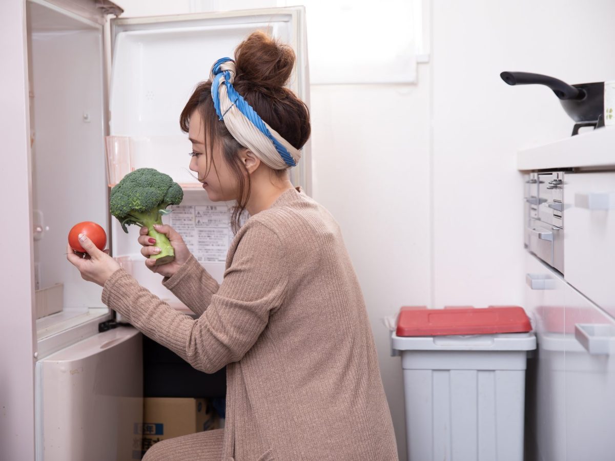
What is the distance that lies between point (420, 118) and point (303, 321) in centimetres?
103

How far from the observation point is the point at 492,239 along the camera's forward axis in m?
1.85

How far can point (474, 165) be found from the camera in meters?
1.85

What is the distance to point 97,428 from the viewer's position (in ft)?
4.62

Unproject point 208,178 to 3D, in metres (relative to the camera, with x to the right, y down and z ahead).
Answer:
(-0.19, -0.10, 1.15)

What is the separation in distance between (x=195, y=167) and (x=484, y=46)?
1.08 m

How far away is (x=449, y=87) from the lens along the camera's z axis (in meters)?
1.84

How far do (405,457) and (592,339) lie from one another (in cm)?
107

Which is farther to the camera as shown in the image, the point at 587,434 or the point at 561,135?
the point at 561,135

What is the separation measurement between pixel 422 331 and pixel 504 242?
1.58 feet

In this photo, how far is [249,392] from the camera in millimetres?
1058

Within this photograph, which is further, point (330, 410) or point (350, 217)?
point (350, 217)

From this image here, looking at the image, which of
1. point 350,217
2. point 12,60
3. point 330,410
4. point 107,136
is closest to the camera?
point 330,410

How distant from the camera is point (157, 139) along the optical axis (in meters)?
1.65

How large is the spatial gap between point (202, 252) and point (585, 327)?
3.33 ft

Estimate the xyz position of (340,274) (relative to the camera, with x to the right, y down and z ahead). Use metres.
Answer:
(0.06, 0.08, 1.09)

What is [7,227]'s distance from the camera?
1273 mm

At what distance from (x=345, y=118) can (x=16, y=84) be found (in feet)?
3.16

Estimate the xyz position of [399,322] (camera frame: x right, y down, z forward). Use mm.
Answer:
(241, 241, 1591)

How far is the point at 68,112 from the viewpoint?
1.67 meters

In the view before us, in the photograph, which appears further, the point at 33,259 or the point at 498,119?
the point at 498,119

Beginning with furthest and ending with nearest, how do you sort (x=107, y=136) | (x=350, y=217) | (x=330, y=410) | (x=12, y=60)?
(x=350, y=217)
(x=107, y=136)
(x=12, y=60)
(x=330, y=410)

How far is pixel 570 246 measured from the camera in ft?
3.91
